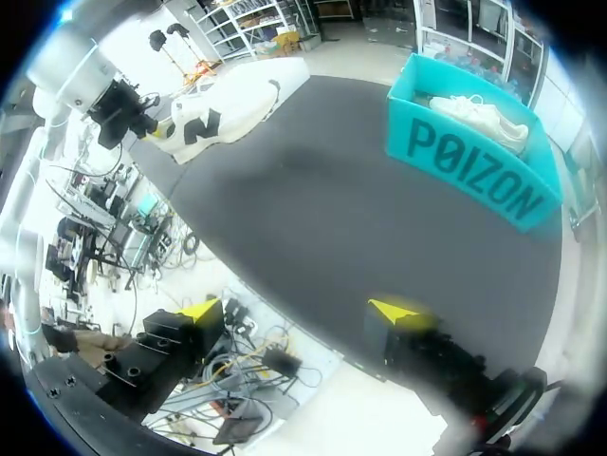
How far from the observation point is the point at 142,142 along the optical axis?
40.14 inches

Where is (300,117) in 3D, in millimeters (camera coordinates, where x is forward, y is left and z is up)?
(523, -9, 331)

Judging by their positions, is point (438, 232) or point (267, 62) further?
point (267, 62)

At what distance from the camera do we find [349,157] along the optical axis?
1.388ft

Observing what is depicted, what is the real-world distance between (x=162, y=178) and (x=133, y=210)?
71.58 inches

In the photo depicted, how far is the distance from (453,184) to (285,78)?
58.6 centimetres

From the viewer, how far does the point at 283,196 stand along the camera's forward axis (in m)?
0.440

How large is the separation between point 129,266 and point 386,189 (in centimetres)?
221.7

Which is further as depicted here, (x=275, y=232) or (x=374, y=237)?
(x=275, y=232)

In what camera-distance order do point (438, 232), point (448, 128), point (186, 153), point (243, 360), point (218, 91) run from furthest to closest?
point (243, 360)
point (186, 153)
point (438, 232)
point (218, 91)
point (448, 128)

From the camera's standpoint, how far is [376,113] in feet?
1.472

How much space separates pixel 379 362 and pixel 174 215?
2.029 metres

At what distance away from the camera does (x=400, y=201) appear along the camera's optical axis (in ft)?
1.158

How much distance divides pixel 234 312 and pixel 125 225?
1496mm

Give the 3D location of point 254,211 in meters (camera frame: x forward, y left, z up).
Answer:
(0.450, 0.097, 0.043)

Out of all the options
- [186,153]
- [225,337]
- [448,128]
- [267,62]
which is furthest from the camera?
[225,337]

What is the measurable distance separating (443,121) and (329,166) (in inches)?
10.48

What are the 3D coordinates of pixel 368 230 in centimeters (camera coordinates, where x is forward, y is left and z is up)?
(35.6, -13.2, 0.0)

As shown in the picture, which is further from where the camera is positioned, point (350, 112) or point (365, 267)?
point (350, 112)

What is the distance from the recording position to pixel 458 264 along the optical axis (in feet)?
0.909

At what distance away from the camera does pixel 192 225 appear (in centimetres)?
50.8

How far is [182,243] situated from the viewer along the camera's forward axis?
154.5 centimetres

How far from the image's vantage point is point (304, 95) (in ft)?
1.846
